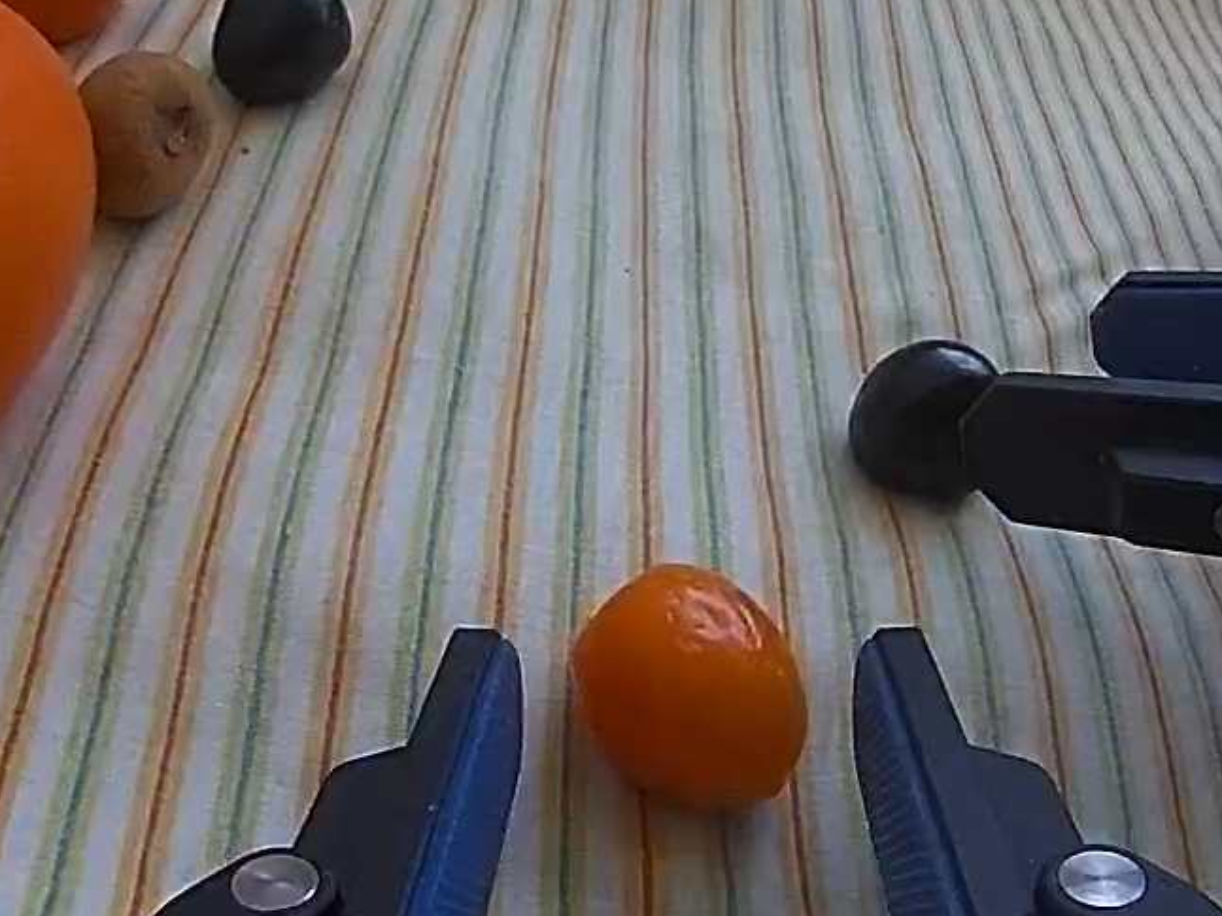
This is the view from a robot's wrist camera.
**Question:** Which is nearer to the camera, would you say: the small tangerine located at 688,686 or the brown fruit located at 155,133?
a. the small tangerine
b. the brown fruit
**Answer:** a.

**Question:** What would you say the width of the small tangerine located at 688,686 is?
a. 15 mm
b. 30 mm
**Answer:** b.

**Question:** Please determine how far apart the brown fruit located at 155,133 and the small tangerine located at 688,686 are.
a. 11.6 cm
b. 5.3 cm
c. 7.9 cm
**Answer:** a.

